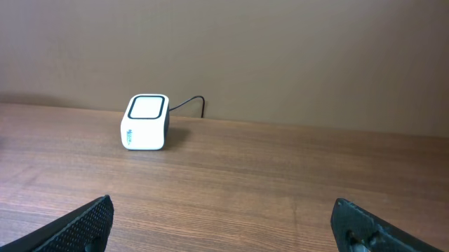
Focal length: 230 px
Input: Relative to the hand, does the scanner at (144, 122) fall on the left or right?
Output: Left
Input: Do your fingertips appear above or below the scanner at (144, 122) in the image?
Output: Below
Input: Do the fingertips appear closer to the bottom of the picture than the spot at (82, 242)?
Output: No
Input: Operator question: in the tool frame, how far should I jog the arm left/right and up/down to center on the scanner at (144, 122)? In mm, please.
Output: Left: 163 mm, down: 118 mm
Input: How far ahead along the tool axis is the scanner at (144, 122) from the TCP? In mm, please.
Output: 359 mm
